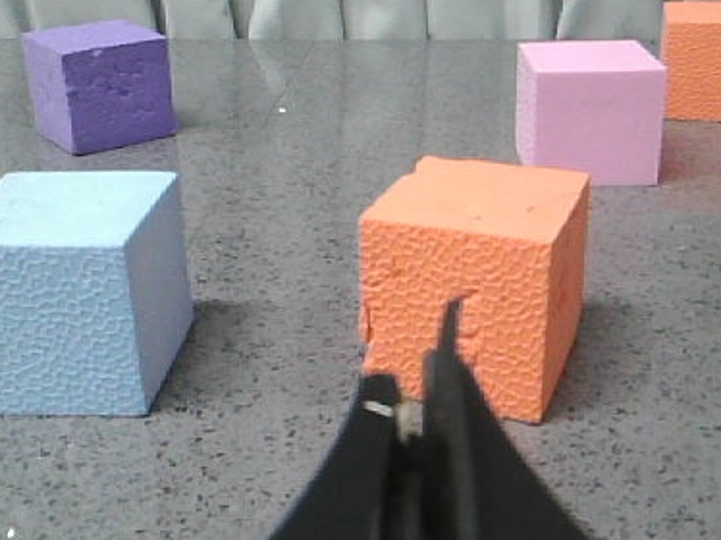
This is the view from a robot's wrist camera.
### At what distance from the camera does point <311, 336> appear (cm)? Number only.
34.1

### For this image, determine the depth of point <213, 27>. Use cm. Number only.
77.4

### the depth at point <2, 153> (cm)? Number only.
53.1

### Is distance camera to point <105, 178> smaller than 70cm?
Yes

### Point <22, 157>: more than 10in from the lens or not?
Yes

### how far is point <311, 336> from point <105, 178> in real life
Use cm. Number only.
9.0

